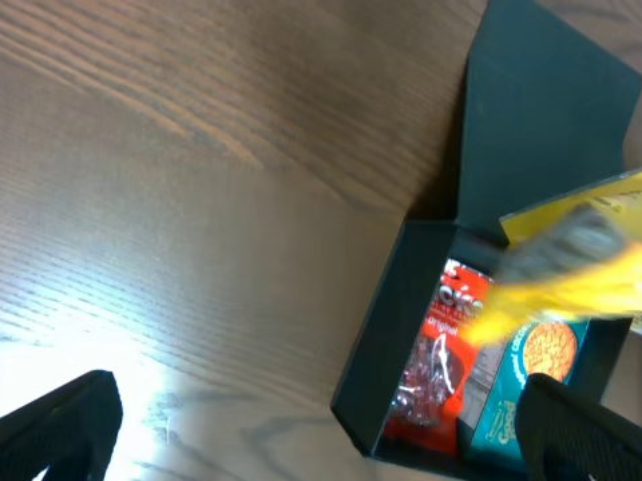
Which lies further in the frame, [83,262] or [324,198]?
[324,198]

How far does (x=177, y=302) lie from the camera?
1.124ft

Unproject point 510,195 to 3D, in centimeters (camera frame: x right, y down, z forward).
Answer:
(15.5, -3.7, 35.9)

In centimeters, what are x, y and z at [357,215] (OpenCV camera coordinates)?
(3.2, -2.1, 38.0)

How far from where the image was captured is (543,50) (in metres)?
0.421

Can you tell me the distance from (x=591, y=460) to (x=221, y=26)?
1.166 feet

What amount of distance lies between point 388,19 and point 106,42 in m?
0.228

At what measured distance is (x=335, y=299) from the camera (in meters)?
0.380

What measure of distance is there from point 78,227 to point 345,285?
8.54 inches

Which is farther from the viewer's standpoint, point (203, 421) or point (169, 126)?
point (203, 421)

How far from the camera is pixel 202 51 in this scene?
333mm

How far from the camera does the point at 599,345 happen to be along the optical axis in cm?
38.4

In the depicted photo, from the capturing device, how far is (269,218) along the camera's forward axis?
0.358m

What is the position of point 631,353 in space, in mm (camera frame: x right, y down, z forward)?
(346, 126, 483)

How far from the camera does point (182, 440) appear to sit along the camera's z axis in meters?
0.352

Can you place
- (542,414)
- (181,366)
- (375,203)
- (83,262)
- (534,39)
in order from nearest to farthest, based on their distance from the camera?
(542,414) < (83,262) < (181,366) < (375,203) < (534,39)

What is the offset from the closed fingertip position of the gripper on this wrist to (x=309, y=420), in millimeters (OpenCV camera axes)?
(-8, 125, 287)

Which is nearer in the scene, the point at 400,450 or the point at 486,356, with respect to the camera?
the point at 400,450

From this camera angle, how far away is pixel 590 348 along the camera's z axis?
0.391 meters

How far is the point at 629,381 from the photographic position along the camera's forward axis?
48.5cm

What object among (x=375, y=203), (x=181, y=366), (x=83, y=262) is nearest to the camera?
(x=83, y=262)

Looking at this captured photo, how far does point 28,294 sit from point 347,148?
0.270 metres

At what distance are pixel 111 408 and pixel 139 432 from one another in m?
0.292

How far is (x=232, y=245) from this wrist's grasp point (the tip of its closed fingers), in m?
0.267

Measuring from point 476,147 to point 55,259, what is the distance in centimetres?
34.0

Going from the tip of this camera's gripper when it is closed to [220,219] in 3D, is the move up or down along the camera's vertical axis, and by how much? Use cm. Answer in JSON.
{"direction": "up", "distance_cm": 5.0}

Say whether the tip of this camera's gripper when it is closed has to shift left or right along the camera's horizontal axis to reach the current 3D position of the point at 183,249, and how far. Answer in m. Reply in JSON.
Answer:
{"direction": "left", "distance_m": 0.106}
